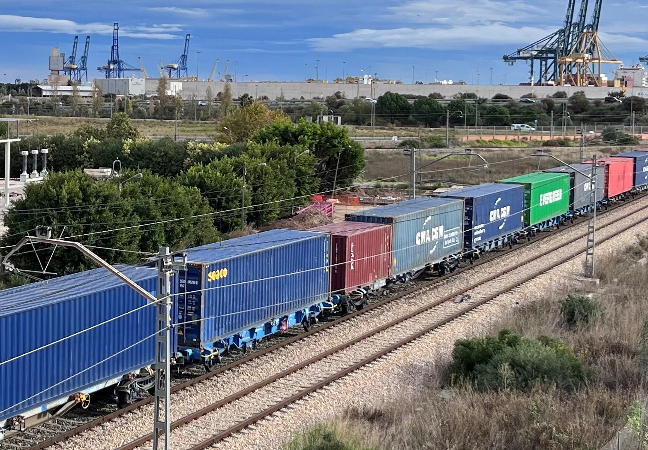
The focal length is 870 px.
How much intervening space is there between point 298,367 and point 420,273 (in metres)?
15.5

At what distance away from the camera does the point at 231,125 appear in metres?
74.7

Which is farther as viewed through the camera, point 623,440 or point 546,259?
point 546,259

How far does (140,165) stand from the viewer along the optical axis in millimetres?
66990

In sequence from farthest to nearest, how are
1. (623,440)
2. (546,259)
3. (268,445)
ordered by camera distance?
1. (546,259)
2. (268,445)
3. (623,440)

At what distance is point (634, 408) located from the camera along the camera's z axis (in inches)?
652

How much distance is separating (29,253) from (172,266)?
61.9 feet

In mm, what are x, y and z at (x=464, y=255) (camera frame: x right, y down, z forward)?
(6769, 1429, 42944)

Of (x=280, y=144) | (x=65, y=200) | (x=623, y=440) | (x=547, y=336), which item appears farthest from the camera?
(x=280, y=144)

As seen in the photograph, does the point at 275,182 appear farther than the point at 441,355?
Yes

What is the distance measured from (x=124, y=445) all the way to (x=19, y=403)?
248cm

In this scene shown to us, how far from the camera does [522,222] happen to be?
4719cm

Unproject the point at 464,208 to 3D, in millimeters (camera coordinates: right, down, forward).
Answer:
(6313, -754, 39910)

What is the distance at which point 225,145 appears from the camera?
2586 inches

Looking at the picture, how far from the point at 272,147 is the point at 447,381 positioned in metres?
30.4

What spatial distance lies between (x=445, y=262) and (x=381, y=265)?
8311 millimetres

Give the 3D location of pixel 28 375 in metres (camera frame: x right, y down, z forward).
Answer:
(-6.10, 3.10, 17.91)

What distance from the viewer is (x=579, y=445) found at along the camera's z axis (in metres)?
16.9

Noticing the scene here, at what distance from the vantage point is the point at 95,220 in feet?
106

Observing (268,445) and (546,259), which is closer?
(268,445)

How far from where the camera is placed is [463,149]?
247 feet

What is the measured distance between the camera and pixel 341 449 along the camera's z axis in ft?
51.9

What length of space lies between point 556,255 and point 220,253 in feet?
81.3
